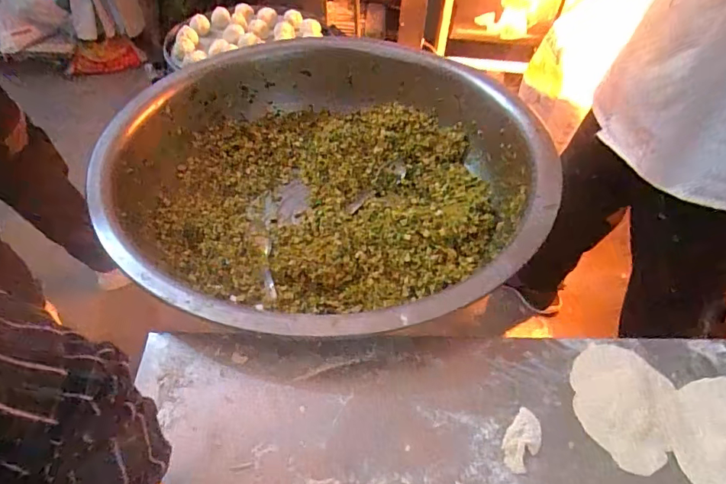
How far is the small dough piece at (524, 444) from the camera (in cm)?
49.1
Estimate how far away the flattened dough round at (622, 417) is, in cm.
52.7
